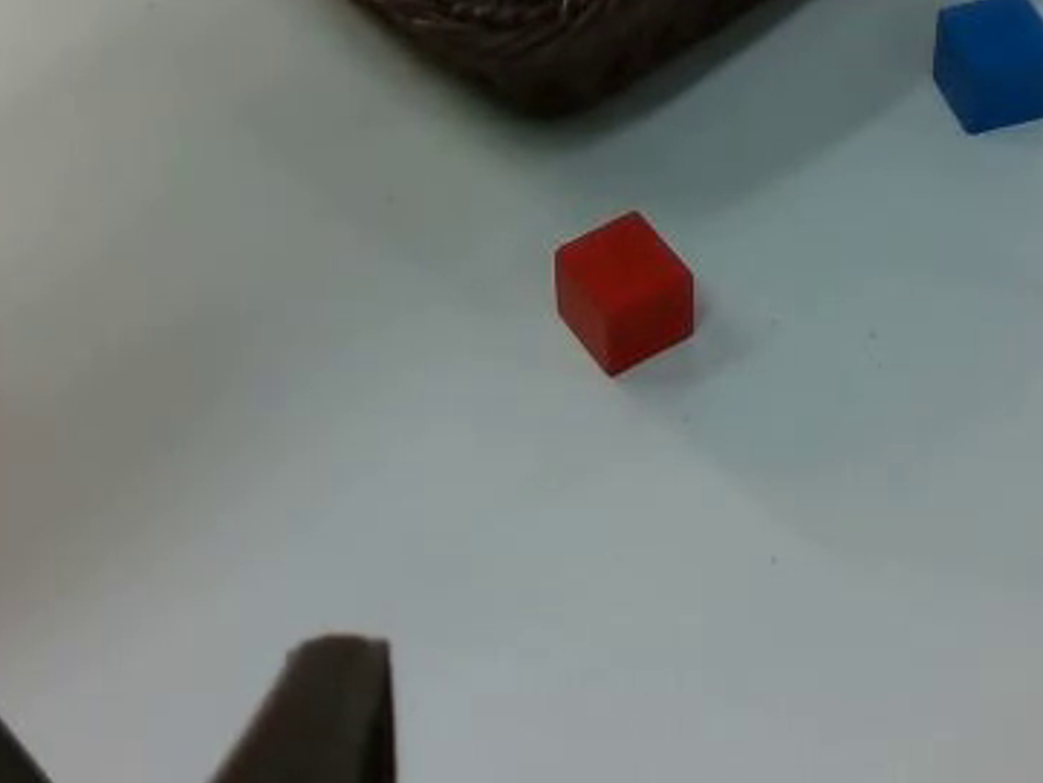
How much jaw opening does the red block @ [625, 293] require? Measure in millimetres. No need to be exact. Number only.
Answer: 39
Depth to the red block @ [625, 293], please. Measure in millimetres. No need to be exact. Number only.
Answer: 484
